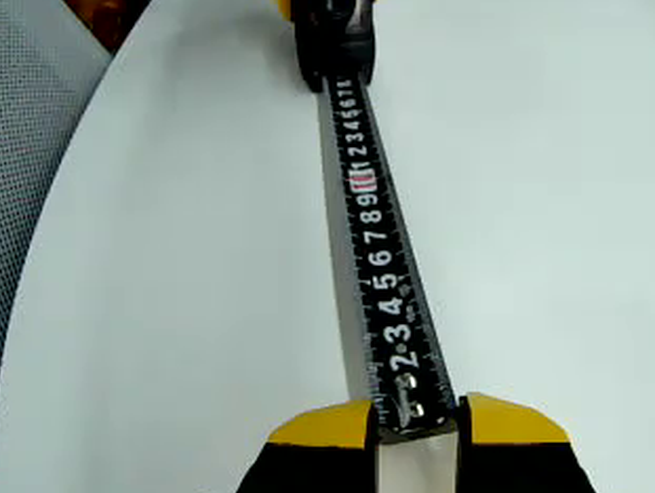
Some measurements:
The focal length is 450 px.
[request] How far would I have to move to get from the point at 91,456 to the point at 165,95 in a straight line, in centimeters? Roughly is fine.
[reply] roughly 22 cm
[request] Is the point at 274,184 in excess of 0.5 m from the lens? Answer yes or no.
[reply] No.
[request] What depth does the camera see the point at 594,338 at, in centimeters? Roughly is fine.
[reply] About 14 cm.
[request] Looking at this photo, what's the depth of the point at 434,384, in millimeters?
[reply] Roughly 122 mm from the viewpoint.
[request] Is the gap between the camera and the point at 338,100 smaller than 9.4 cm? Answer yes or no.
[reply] No.
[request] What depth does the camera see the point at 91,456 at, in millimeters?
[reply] The depth is 144 mm.
